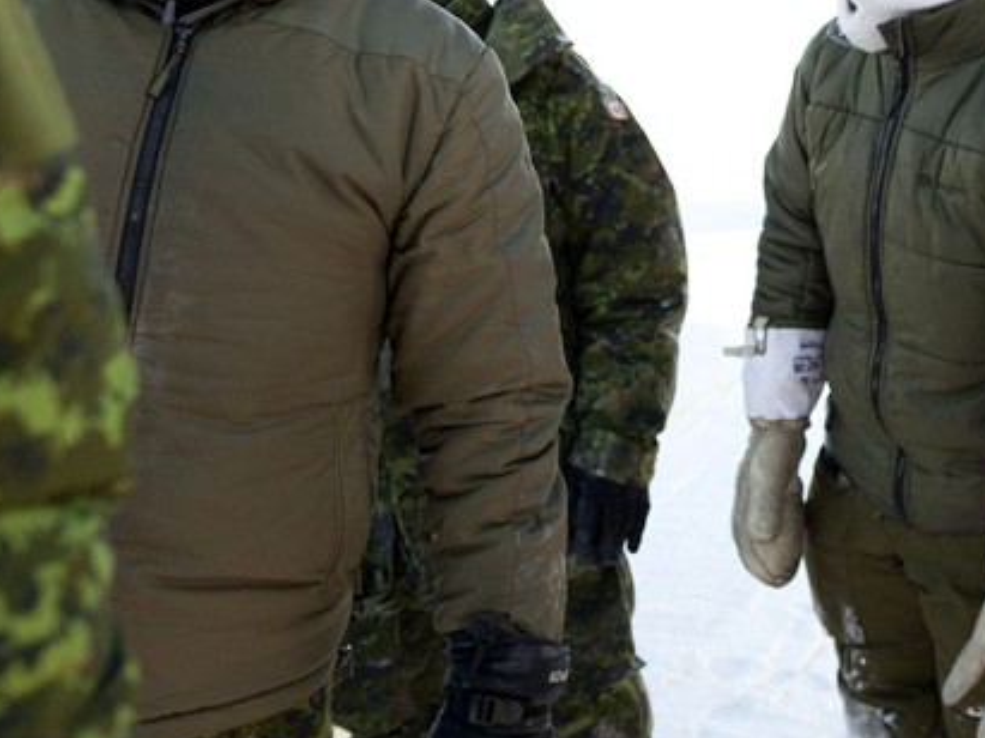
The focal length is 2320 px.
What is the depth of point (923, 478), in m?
2.907
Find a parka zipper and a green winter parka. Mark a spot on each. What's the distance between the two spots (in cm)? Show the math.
Parka zipper: at (880, 250), depth ≈ 292.1 cm
Green winter parka: at (955, 219), depth ≈ 283.6 cm
Difference across the image ≈ 9.1 cm
Depth difference = 292.1 - 283.6 = 8.5 cm
Total distance = √(difference across the image² + depth difference²) = √(9.1² + 8.5²) = 12.5 cm
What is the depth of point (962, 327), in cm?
285.6
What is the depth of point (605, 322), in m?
3.044
